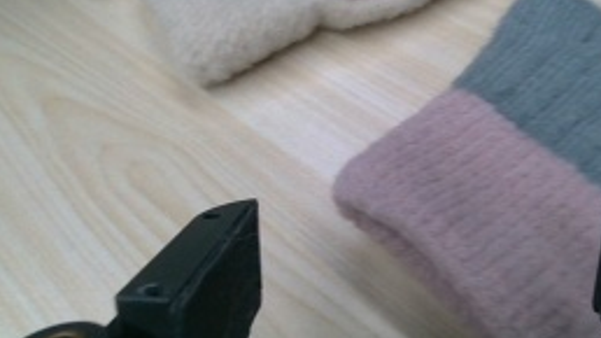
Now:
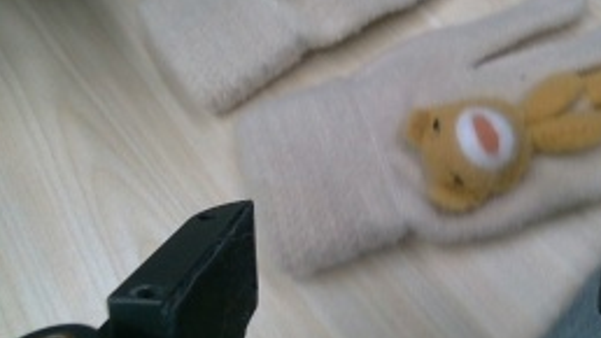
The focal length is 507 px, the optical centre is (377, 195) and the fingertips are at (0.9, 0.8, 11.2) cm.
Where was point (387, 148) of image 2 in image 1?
out of view
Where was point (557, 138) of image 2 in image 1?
out of view
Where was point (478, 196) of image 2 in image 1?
out of view
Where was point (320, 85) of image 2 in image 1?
out of view
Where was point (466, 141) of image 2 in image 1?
out of view
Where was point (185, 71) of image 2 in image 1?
out of view
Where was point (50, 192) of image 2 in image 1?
out of view
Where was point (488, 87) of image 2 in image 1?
out of view
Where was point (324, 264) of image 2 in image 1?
[238, 59]
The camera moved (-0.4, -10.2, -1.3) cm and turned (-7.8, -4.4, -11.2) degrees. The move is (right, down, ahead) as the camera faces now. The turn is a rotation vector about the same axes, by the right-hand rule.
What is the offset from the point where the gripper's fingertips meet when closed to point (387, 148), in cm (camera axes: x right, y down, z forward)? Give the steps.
Same point in image 1: out of view, so can't triangulate
Depth: about 19.2 cm
Right of the camera = (x - centre x) * depth / focal length = (387 - 377) * 19.2 / 507 = 0.4 cm
Down from the camera = (y - centre y) * depth / focal length = (148 - 195) * 19.2 / 507 = -1.8 cm
Offset = (right, down, depth) - fingertips = (0.4, -1.8, 19.2) - (0.9, 0.8, 11.2) = (-0.5, -2.6, 8.0) cm
Is that point where the fingertips would close? no
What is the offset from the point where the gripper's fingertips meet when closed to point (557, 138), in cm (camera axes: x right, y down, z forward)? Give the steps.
Same point in image 1: out of view, so can't triangulate
Depth: about 18.8 cm
Right of the camera = (x - centre x) * depth / focal length = (557 - 377) * 18.8 / 507 = 6.7 cm
Down from the camera = (y - centre y) * depth / focal length = (138 - 195) * 18.8 / 507 = -2.1 cm
Offset = (right, down, depth) - fingertips = (6.7, -2.1, 18.8) - (0.9, 0.8, 11.2) = (5.8, -2.9, 7.6) cm
Is that point where the fingertips would close? no
